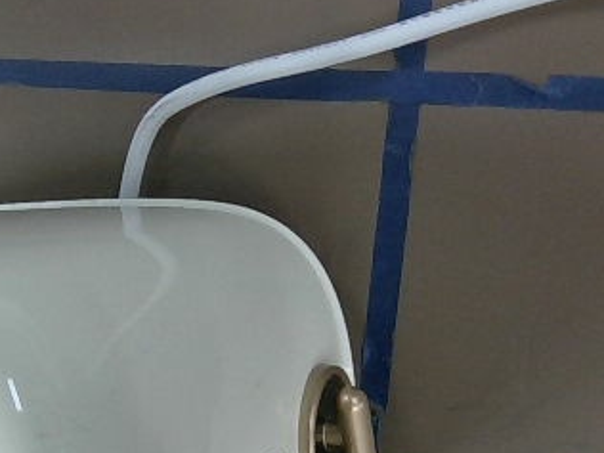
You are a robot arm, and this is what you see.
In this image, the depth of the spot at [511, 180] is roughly 27.4 centimeters.
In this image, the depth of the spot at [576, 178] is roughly 26.8 centimeters.
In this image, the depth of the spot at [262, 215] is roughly 28.4 centimeters.
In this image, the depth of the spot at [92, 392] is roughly 16.8 centimeters.
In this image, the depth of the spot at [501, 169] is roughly 27.5 centimeters.
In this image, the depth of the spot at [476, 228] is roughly 27.9 centimeters.
